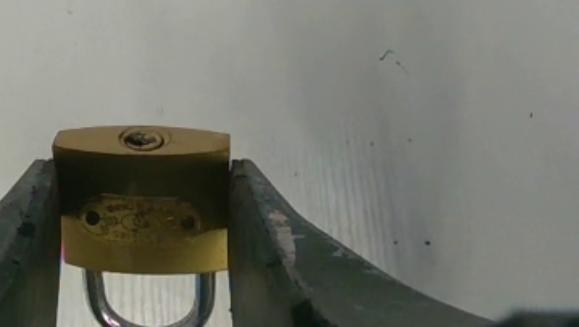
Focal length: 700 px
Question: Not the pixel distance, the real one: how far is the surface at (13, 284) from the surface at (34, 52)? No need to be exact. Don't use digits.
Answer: twenty-two centimetres

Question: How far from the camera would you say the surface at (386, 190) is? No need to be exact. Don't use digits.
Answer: thirty-six centimetres

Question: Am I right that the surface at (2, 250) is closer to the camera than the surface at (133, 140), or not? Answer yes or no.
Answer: yes

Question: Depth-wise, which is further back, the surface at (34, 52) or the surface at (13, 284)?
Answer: the surface at (34, 52)

